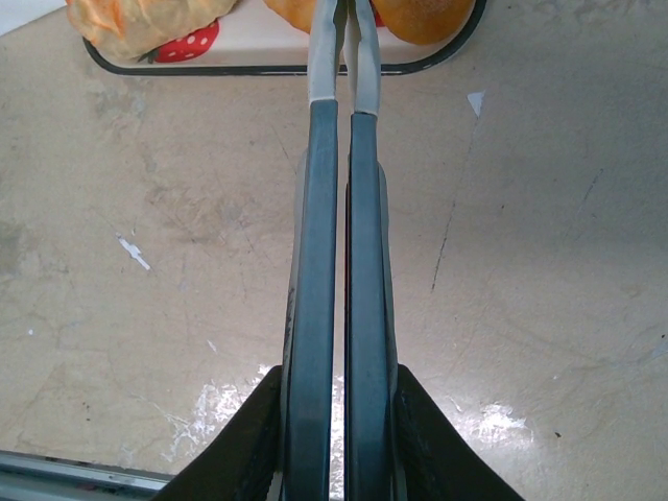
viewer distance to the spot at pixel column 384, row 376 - 78 millimetres
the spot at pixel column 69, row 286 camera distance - 298 millimetres
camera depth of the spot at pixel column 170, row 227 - 277 millimetres
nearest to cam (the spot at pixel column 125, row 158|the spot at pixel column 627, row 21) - The spot at pixel column 627, row 21
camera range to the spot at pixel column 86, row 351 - 293 millimetres
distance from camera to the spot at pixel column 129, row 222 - 285 millimetres
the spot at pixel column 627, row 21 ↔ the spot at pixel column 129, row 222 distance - 321 millimetres
